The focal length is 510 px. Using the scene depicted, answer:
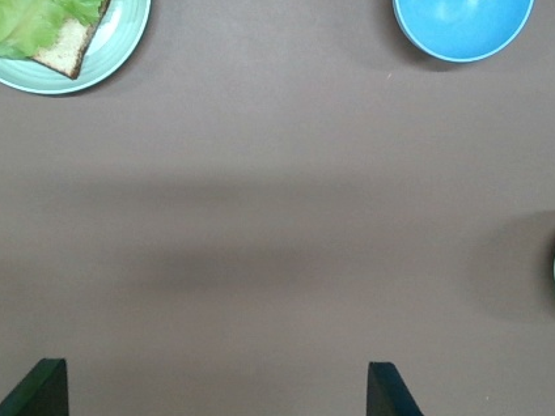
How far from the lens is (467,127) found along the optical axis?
54.4 cm

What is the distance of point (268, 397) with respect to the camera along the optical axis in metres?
0.589

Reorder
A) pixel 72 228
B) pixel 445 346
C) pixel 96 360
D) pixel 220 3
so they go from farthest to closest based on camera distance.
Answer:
pixel 445 346 > pixel 96 360 > pixel 72 228 > pixel 220 3

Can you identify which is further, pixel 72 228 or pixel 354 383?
pixel 354 383

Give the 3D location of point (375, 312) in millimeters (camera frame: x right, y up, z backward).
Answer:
(108, -116, -579)

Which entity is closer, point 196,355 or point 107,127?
point 107,127

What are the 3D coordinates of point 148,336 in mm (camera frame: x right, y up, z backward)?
(-143, -142, -560)

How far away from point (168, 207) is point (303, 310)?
187mm

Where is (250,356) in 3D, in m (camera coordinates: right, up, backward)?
(-0.031, -0.166, -0.576)

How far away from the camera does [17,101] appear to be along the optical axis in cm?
49.2

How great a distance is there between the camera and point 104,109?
0.503 meters

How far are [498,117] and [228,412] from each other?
44.3 cm

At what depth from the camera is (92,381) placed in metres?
0.566

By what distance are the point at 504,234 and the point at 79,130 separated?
0.472 metres

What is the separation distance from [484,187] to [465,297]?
127mm

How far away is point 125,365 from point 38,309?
11.3 cm

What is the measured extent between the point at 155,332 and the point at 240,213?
16.4 cm

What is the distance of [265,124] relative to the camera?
52.2 cm

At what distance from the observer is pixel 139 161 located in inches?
20.38

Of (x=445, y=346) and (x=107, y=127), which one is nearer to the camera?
(x=107, y=127)

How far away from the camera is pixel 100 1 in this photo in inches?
17.96

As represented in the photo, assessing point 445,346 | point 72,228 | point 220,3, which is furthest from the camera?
point 445,346

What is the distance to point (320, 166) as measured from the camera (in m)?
0.537
